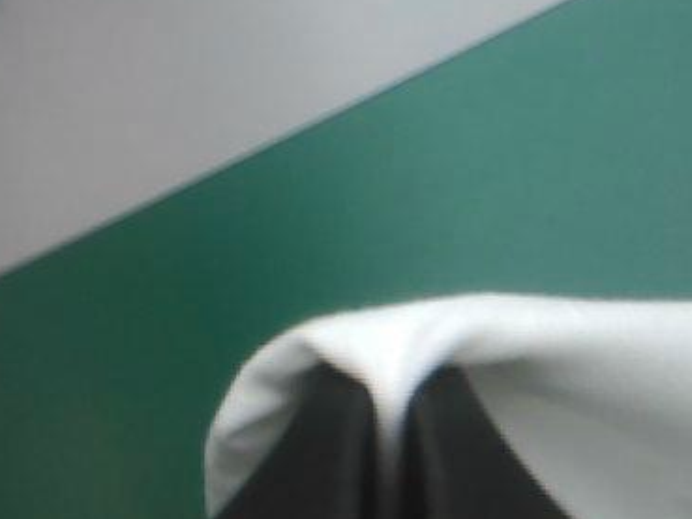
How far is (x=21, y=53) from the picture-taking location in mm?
2051

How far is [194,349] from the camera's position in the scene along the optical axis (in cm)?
58.9

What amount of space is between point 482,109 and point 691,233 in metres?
0.159

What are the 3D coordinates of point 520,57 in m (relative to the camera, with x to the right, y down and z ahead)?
(0.118, -0.137, 0.615)

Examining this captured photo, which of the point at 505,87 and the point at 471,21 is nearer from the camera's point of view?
the point at 505,87

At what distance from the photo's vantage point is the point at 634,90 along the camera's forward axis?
0.572 meters

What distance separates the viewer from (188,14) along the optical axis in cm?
191.6

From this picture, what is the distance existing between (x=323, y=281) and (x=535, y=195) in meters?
0.142

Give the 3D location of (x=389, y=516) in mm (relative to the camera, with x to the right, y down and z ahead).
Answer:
(5, 31, 116)

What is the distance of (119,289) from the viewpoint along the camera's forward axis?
0.632m

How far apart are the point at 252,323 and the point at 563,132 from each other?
22.9 centimetres

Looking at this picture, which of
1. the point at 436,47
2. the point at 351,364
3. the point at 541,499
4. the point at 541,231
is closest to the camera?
the point at 541,499

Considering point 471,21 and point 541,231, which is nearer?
point 541,231

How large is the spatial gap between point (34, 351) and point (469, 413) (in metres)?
0.575

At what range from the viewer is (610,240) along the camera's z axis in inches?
20.98

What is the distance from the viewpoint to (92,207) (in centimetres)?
175.0

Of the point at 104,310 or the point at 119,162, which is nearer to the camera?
the point at 104,310

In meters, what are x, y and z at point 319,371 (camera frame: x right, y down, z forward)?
(-0.003, 0.014, 0.116)

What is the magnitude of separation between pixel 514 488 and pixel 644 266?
0.460m

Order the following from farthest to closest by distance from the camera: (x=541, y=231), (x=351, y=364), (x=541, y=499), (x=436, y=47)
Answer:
(x=436, y=47)
(x=541, y=231)
(x=351, y=364)
(x=541, y=499)

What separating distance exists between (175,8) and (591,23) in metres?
1.480

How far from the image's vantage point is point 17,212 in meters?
1.813

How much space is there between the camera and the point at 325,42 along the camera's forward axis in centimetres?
173.6
